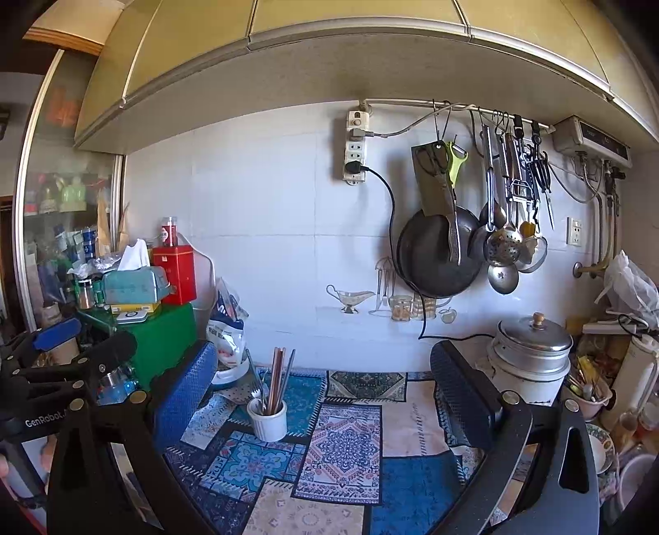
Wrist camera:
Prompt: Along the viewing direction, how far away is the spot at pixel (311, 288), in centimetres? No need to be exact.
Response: Maybe 72 centimetres.

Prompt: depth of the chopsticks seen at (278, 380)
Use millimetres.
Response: Close to 573 millimetres.

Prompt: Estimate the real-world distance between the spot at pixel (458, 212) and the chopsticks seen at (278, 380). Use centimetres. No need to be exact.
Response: ~58 centimetres

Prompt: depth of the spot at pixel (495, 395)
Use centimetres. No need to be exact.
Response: Its depth is about 7 centimetres.

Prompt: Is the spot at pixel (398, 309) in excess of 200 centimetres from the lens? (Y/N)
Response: N.

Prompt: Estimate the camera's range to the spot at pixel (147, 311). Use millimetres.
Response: Approximately 637 millimetres.

